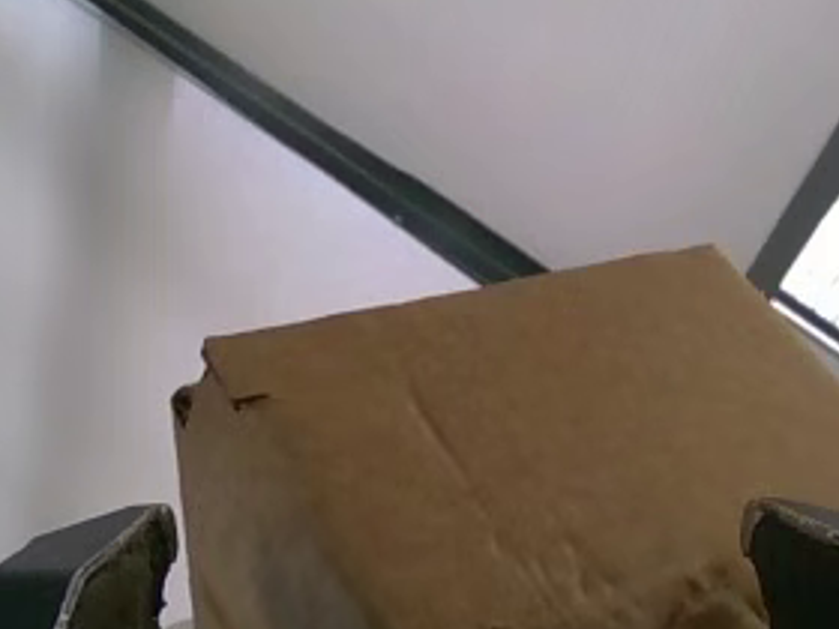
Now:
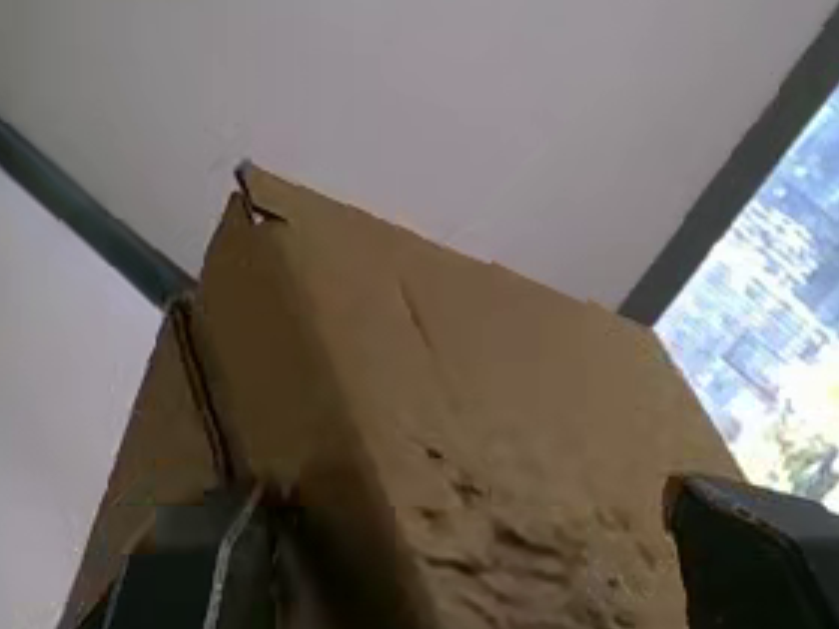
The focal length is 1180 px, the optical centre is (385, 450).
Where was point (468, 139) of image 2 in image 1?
out of view
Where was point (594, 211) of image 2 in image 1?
[795, 37]
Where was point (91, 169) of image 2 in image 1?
[274, 64]
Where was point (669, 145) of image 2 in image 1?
out of view
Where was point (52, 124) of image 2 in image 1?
[231, 24]
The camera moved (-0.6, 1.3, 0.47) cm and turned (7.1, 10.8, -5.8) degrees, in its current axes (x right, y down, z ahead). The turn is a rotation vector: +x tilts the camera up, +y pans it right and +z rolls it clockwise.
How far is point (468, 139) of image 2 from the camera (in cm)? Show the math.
Same point in image 1: out of view, so can't triangulate
Depth ≈ 67.2 cm
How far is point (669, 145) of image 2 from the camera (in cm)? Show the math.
Same point in image 1: out of view, so can't triangulate
Depth ≈ 62.1 cm
